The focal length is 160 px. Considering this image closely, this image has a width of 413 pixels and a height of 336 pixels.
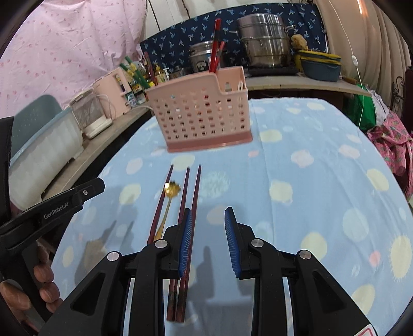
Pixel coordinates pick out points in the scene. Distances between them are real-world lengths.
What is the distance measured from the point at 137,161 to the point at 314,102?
0.558 m

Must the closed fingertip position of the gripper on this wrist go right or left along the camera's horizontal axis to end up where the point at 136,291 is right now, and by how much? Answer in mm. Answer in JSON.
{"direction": "left", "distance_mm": 28}

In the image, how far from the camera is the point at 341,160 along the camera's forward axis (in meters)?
0.203

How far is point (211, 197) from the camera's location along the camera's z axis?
22.3cm

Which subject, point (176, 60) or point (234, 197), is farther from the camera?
point (176, 60)

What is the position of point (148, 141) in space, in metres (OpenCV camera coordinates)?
(-0.163, -0.090, 0.414)

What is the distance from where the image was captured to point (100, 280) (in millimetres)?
49

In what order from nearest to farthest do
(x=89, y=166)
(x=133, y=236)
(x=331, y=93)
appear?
(x=133, y=236) → (x=89, y=166) → (x=331, y=93)

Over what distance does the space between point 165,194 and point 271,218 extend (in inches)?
6.38

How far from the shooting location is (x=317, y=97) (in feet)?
1.848

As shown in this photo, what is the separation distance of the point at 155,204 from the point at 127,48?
1.297 m

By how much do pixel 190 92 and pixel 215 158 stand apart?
0.413 feet

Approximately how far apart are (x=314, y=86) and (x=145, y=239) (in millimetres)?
746

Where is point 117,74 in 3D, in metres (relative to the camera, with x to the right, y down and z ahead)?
(-0.437, -0.483, 0.578)

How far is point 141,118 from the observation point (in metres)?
0.608

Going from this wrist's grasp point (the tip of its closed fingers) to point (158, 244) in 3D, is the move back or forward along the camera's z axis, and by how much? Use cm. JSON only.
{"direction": "back", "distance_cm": 5.4}

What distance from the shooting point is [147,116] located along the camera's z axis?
2.105 feet

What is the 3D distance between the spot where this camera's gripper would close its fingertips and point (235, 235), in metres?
0.045

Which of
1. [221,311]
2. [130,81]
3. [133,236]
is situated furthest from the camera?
[130,81]

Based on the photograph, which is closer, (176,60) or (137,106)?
(137,106)

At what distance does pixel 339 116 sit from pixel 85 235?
0.663 meters

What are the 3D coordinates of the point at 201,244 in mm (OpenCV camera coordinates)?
(-7, 82, 175)

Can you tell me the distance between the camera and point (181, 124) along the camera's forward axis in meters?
0.297

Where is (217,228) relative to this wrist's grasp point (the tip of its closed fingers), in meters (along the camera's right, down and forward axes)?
(0.010, 0.030, 0.056)

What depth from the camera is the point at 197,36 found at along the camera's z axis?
33.91 inches

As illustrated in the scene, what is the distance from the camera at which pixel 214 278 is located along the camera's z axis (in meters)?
0.141
